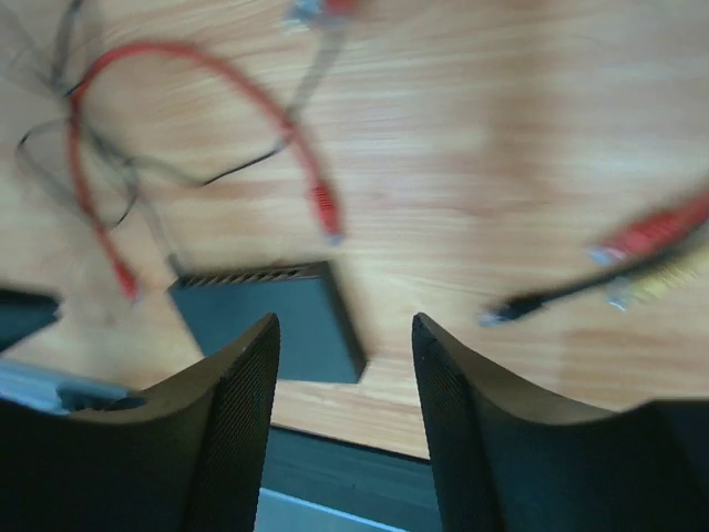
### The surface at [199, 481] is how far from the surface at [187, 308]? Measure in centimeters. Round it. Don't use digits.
thirty-two centimetres

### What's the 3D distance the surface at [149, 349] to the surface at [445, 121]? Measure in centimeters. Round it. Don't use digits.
forty centimetres

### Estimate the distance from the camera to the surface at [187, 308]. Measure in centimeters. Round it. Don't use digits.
thirty-six centimetres

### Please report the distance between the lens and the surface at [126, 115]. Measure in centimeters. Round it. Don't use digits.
thirty-one centimetres

